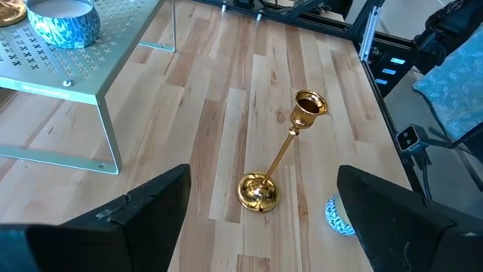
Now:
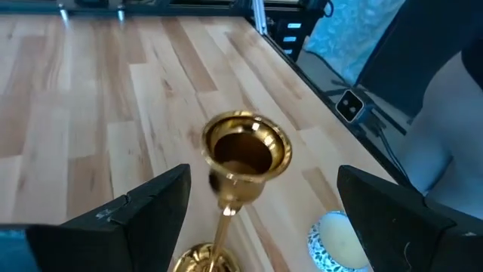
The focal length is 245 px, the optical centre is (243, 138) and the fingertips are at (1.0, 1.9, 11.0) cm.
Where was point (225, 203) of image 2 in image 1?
[291, 128]
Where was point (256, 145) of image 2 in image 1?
[314, 106]
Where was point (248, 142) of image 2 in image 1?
[311, 105]
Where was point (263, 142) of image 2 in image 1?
[317, 105]
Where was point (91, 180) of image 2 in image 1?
[214, 115]
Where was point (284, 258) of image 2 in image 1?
[307, 204]
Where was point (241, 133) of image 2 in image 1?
[310, 100]
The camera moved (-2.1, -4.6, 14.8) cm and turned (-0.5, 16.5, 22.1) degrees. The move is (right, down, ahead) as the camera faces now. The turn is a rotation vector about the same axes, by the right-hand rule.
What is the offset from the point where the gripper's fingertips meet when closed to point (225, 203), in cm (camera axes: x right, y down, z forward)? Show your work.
Match in image 1: (291, 128)
Lens distortion: small
Corrected for the turn = (291, 128) rotated by (0.5, -16.5, -22.1) degrees = (214, 122)
Disparity in y = 122 - 203 = -81 px
Pixels from centre = 122 - 138 = -16 px
Depth = (focal length * move down - pixels from centre * move ahead) / disparity = (245 * (-4.6) - (-16) * 14.8) / (-81) = (-1127 - (-236.8)) / (-81) = -890.2 / (-81) = 11.0 cm
Right of the camera = (x - centre x) * depth / focal length = (225 - 243) * 11.0 / 245 = -0.8 cm
Down from the camera = (y - centre y) * depth / focal length = (203 - 138) * 11.0 / 245 = 2.9 cm
From the fingertips = (right, down, depth) - fingertips = (-0.8, 2.9, 11.0) - (1.0, 1.9, 11.0) = (-1.8, 1.0, 0.0) cm
Is that point where the fingertips would close? yes
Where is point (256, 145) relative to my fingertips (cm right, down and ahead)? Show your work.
Match in image 1: (314, 106)
Lens distortion: small
Corrected for the turn = (314, 106) rotated by (0.5, -16.5, -22.1) degrees = (226, 95)
Disparity in y = 95 - 145 = -50 px
Pixels from centre = 95 - 138 = -43 px
Depth = (focal length * move down - pixels from centre * move ahead) / disparity = (245 * (-4.6) - (-43) * 14.8) / (-50) = (-1127 - (-636.4)) / (-50) = -490.6 / (-50) = 9.8 cm
Right of the camera = (x - centre x) * depth / focal length = (256 - 243) * 9.8 / 245 = 0.5 cm
Down from the camera = (y - centre y) * depth / focal length = (145 - 138) * 9.8 / 245 = 0.3 cm
From the fingertips = (right, down, depth) - fingertips = (0.5, 0.3, 9.8) - (1.0, 1.9, 11.0) = (-0.5, -1.6, -1.2) cm
Is that point where the fingertips would close? no
